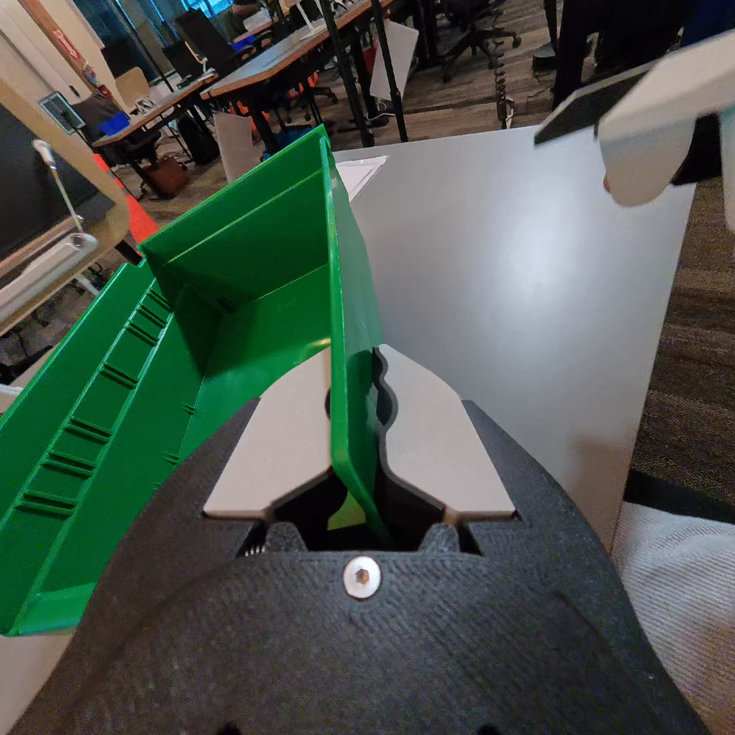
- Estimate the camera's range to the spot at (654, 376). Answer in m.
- Looks like 0.874 m.
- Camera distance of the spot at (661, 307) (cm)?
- The spot at (661, 307) sits about 22.1 cm away.
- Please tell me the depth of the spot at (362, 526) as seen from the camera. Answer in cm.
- Roughly 11.2 cm.
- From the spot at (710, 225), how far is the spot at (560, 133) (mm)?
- Somewhere around 1495 mm.
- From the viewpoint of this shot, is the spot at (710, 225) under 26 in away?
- no
